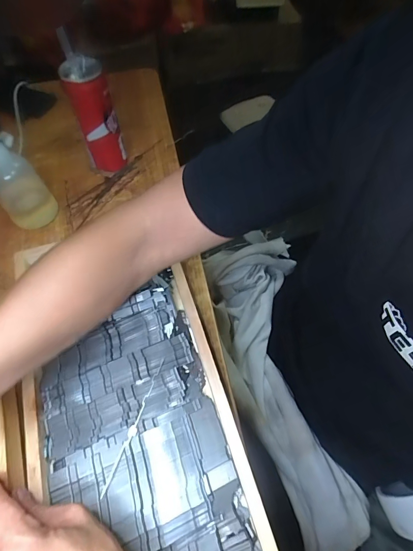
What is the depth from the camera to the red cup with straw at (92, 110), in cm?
46.2
